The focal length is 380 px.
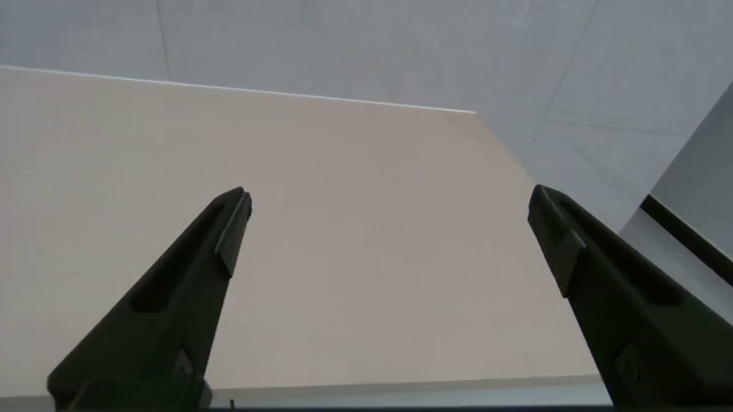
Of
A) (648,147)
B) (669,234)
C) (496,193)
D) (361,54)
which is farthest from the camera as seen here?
(669,234)

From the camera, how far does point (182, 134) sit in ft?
1.762

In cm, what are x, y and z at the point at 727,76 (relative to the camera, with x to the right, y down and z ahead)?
(86.6, -31.0, 87.8)

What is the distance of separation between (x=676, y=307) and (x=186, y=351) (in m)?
0.098

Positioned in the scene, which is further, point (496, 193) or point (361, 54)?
point (361, 54)

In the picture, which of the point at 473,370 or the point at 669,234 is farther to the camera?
the point at 669,234

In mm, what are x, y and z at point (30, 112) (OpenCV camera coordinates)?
(-472, -132, 523)

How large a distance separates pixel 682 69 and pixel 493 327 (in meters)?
0.873

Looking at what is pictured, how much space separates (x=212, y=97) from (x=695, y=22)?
3.207 feet

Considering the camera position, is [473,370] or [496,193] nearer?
[473,370]

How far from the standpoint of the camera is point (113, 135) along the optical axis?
0.512 m

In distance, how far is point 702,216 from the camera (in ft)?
5.301

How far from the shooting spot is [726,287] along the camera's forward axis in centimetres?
145.7

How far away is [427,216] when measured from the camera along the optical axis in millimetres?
493

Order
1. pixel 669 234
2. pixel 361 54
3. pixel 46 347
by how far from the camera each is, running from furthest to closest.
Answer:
1. pixel 669 234
2. pixel 361 54
3. pixel 46 347

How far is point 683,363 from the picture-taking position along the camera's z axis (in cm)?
6.1

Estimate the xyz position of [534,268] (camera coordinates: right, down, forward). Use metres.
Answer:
(0.210, 0.077, 0.458)

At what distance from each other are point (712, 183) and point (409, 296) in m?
1.879

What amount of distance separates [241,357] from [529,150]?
0.882 meters

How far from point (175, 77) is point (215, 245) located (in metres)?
0.743

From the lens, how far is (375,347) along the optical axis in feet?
1.141

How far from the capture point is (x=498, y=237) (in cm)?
48.7

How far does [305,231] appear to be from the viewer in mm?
438
